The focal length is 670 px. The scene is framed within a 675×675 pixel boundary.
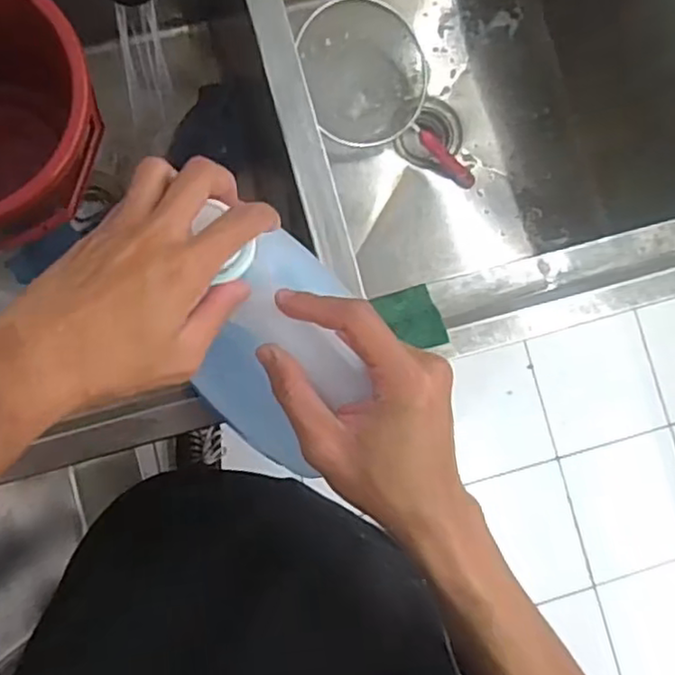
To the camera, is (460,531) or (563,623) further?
(563,623)

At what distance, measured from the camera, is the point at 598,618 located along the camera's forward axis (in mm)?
1627

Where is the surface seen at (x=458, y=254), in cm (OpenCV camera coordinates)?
(17.7, -13.3, 103.2)

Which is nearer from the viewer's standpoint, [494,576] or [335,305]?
[335,305]

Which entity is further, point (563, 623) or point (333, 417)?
point (563, 623)

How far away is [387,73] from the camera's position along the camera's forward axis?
102.9 centimetres

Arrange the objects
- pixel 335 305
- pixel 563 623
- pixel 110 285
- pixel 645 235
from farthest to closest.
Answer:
pixel 563 623 → pixel 645 235 → pixel 335 305 → pixel 110 285

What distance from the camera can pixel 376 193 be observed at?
1.03 m

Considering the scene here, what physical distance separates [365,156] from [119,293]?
2.510 ft

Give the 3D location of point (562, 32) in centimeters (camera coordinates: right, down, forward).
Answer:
(34.5, -48.5, 105.7)

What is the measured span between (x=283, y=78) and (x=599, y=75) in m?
0.56

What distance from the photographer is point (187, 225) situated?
0.33 m

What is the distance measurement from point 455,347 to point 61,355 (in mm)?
480

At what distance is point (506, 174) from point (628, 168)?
0.562 ft

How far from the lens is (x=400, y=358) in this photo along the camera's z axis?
337 millimetres

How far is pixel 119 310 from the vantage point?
305 millimetres

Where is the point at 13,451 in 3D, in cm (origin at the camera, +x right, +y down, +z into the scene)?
(-14.6, 4.9, 28.8)

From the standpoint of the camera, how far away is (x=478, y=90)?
108.1 cm

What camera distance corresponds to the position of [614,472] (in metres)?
1.75

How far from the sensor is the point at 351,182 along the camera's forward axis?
1018 millimetres

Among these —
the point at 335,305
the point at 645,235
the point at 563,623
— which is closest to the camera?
the point at 335,305

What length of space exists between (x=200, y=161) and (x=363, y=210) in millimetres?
701

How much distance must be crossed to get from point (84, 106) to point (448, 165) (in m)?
0.58
